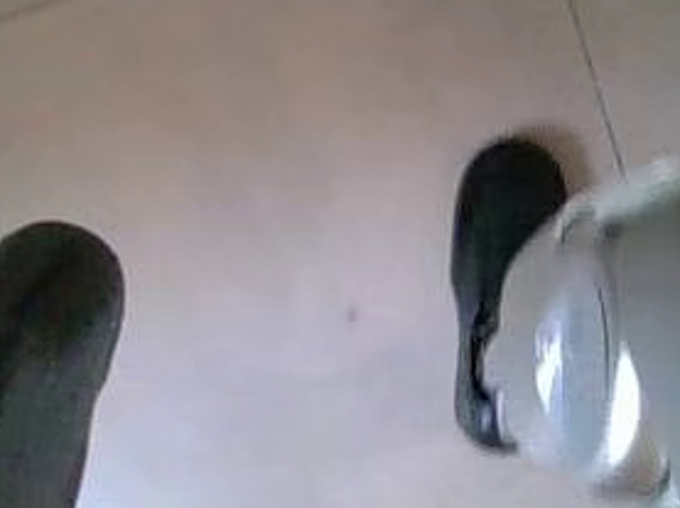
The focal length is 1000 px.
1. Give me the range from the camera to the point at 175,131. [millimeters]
642 mm
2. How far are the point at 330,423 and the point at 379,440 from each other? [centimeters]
3.4 cm
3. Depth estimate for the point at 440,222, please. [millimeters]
638 mm
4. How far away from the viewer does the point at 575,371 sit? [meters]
0.305 m
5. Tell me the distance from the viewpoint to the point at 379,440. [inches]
25.7 in
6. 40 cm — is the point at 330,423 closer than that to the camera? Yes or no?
no
